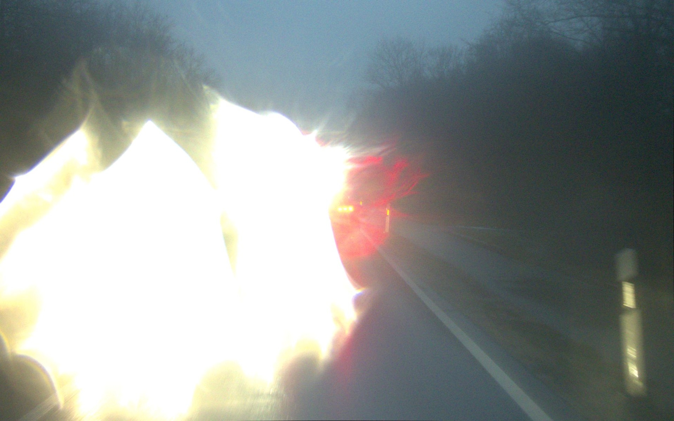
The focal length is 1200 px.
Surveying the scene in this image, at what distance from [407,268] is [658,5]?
14.6 metres

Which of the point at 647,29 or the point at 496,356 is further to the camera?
the point at 647,29

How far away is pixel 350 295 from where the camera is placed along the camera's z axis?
23.7 metres

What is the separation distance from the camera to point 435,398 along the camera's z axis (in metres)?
8.95

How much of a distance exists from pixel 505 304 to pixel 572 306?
26.8ft

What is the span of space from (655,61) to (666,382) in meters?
38.9

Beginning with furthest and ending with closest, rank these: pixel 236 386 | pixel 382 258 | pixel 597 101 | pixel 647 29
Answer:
pixel 597 101, pixel 647 29, pixel 382 258, pixel 236 386

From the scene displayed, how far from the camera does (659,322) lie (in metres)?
8.77

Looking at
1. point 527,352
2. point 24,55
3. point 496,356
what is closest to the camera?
point 496,356

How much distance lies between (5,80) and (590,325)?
1630 inches

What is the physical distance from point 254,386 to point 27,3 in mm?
31618

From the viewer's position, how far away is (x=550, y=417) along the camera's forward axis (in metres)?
8.07

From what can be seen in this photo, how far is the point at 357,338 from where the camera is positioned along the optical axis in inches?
935

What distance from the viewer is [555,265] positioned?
8861 mm

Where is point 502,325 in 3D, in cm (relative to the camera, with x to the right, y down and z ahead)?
(199, 140, 1419)

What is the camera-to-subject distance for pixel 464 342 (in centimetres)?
1265

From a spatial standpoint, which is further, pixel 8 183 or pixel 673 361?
pixel 8 183

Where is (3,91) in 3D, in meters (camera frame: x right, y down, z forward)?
(-10.91, -3.75, 39.56)

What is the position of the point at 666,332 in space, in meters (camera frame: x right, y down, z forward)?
(2.42, 0.91, 8.77)

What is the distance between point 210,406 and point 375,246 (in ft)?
50.9

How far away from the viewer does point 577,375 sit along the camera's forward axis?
10478 millimetres

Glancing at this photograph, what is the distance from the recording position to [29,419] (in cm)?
782

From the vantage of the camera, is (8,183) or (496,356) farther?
(8,183)
